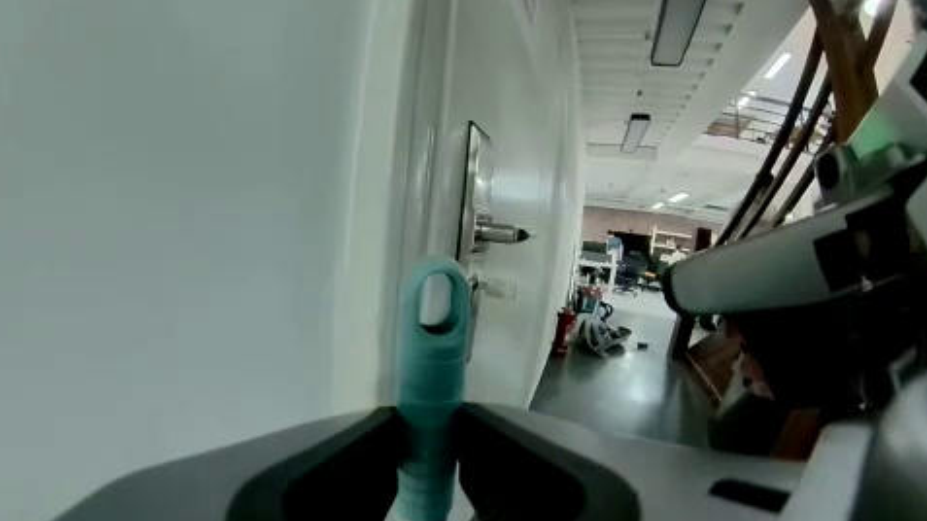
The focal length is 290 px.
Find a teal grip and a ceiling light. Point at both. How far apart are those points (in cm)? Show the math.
Teal grip: at (434, 354), depth ≈ 9.8 cm
Ceiling light: at (636, 127), depth ≈ 249.2 cm
Offset in the image plane ≈ 256.3 cm
Depth offset = 249.2 − 9.8 = 239.4 cm
Straight-line distance = √(offset in the image plane² + depth offset²) = √(256.3² + 239.4²) = 350.7 cm
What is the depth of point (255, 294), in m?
0.14
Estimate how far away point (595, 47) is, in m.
1.87
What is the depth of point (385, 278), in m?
0.19
